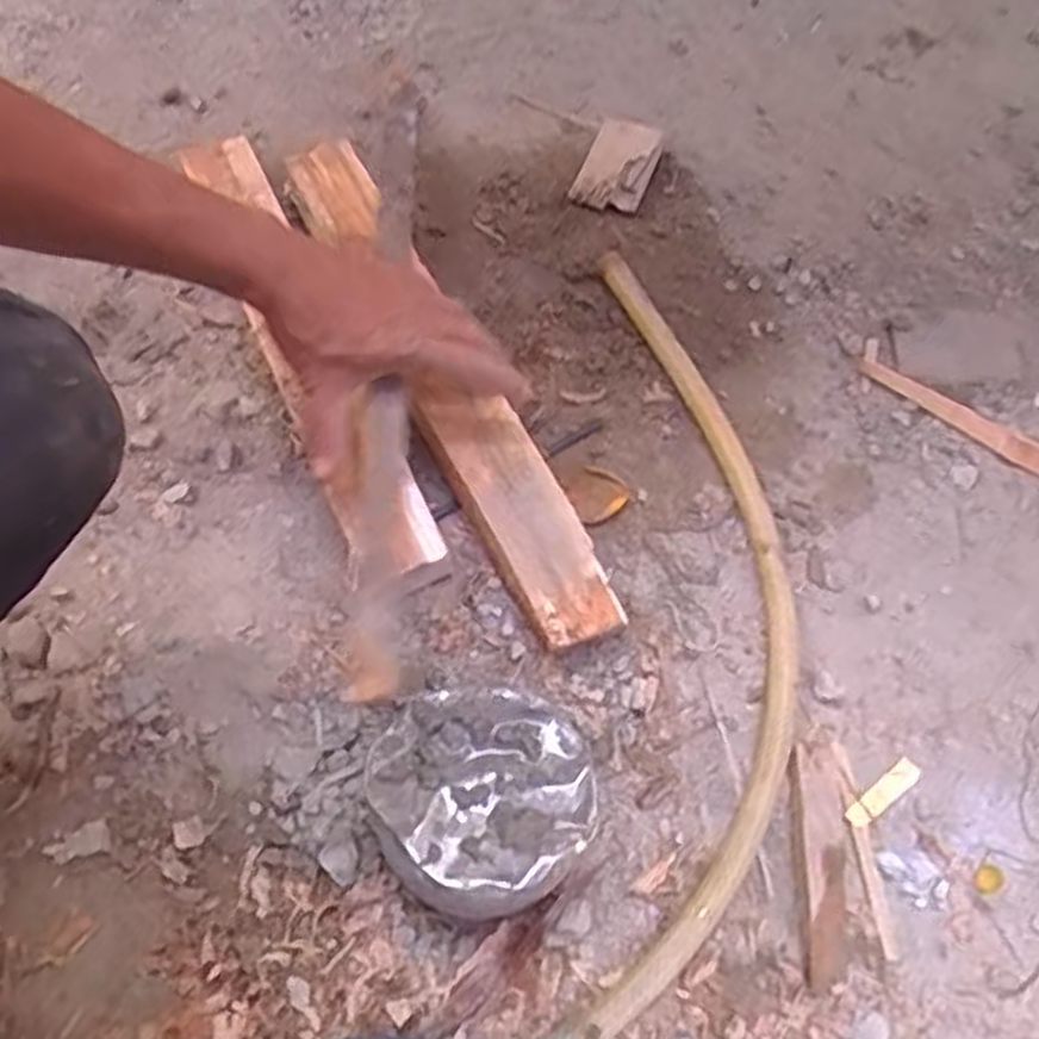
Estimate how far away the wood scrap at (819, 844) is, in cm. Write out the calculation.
Opposite edges: (814, 728), (829, 987)
Actual size ≈ 15.7 cm
Size in the image = √((829 - 814)² + (987 - 728)²) = 259 px
Focal length ≈ 940 px
Depth = focal length · actual size / size in the image = 940 · 15.7 / 259 = 57.0 cm
